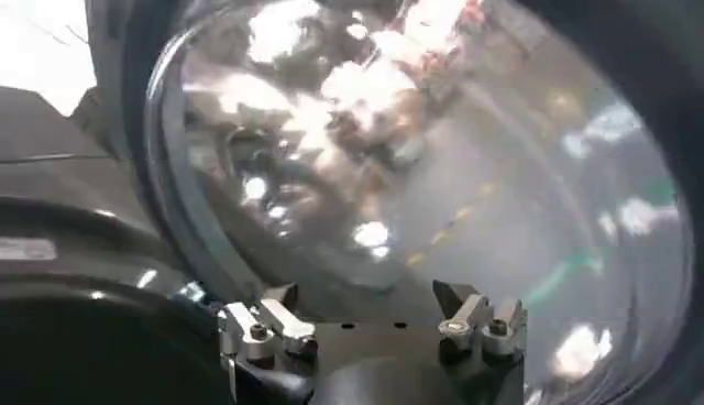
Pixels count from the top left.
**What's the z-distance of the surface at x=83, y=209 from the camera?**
38.3 centimeters

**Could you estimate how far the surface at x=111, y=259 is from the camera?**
39.5 centimeters

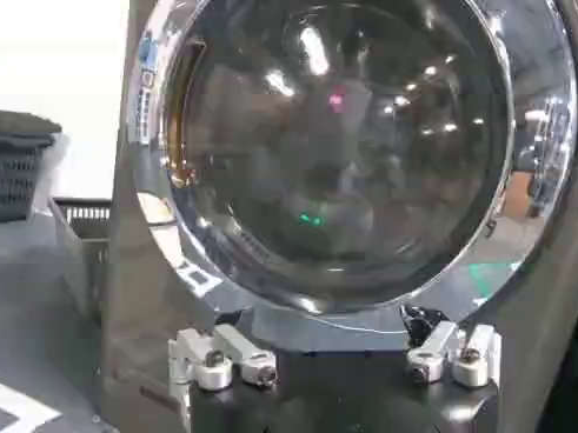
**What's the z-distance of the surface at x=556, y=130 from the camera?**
40.6 centimeters

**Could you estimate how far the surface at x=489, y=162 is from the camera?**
44.4 centimeters

